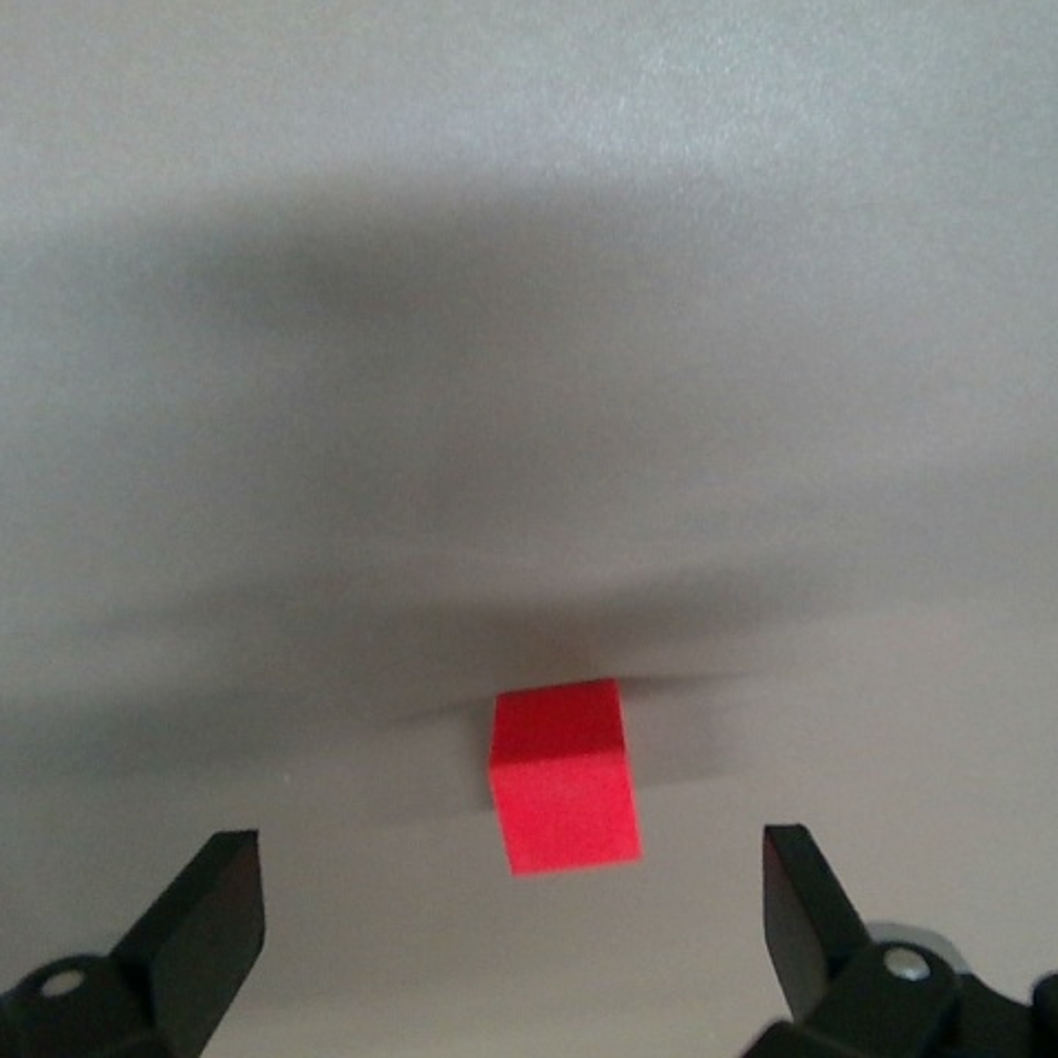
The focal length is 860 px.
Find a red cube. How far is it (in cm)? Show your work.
Location: (560, 783)
Opposite edges: (548, 689), (573, 868)
Size in pixels = sqrt((573 - 548)^2 + (868 - 689)^2) = 181 px
Physical size ≈ 4.7 cm
Distance from the camera = focal length * physical size / size in pixels = 860 * 4.7 / 181 = 22.3 cm
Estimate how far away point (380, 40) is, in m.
0.182
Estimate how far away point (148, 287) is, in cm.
20.0
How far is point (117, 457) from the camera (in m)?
0.215
